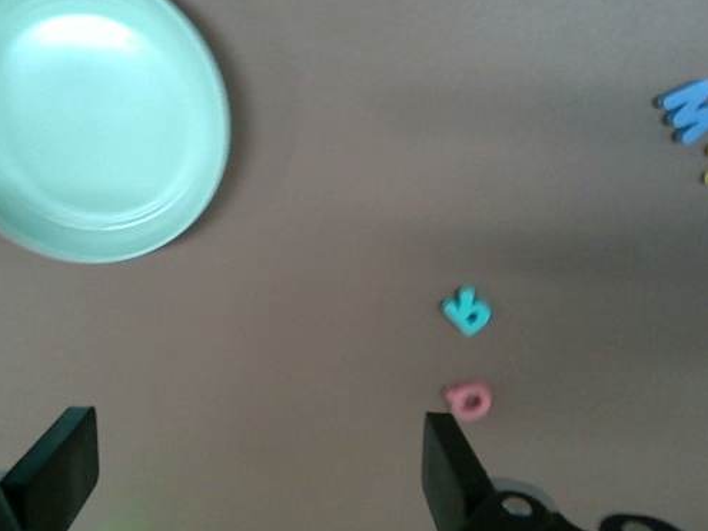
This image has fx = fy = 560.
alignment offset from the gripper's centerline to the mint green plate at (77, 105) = Left: 14.1cm and up: 12.8cm.
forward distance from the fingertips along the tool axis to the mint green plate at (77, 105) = 22.9cm.
